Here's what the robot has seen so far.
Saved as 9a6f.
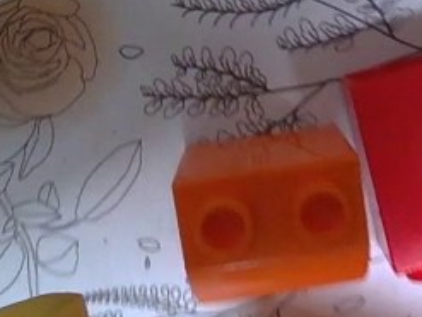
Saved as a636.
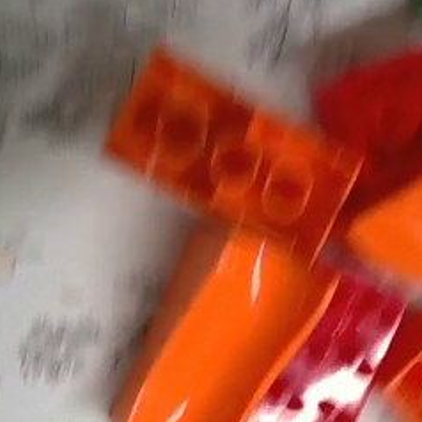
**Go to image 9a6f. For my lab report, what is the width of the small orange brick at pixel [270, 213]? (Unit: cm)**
3.1 cm, roughly.

